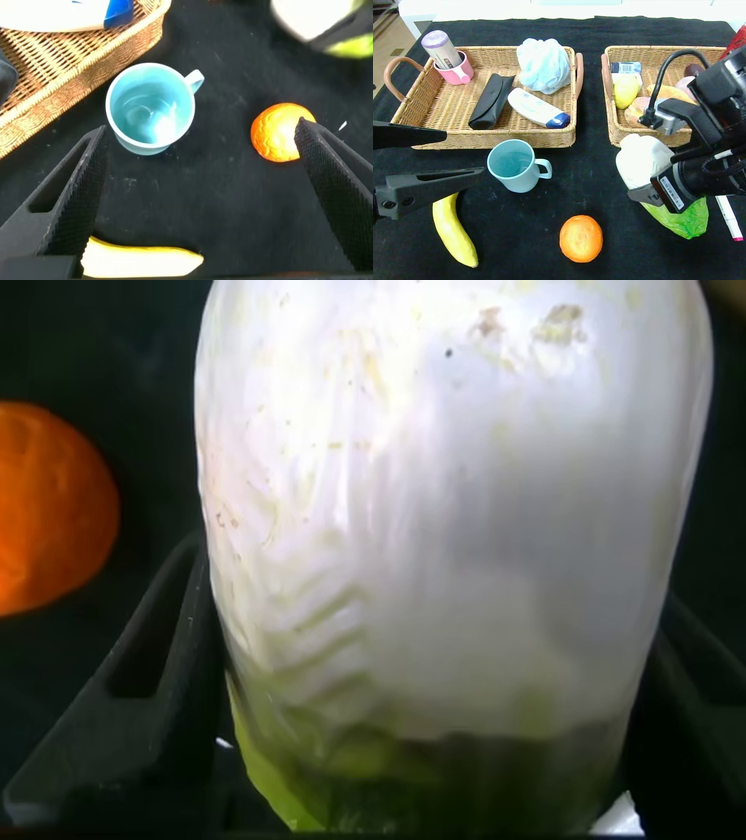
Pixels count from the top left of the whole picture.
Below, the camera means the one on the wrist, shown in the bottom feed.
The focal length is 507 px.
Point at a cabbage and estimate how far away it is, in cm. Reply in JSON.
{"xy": [451, 545], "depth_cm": 6.5}
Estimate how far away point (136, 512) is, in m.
0.207
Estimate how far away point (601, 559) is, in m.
0.067
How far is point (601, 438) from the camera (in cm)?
6.3
